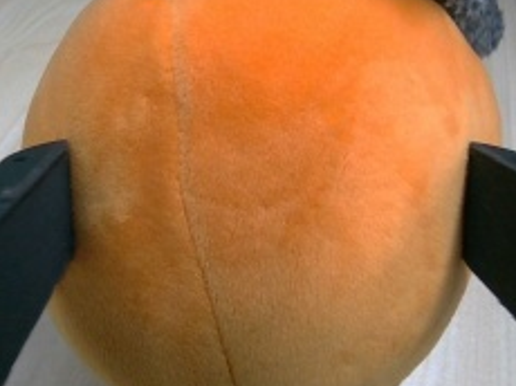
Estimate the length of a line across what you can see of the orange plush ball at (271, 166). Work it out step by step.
Real size ≈ 6.7 cm
Edges: (72, 166), (463, 166)
Size in pixels = 463 − 72 = 391 px
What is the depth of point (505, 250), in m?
0.08
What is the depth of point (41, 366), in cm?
14.5
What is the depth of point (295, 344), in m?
0.07
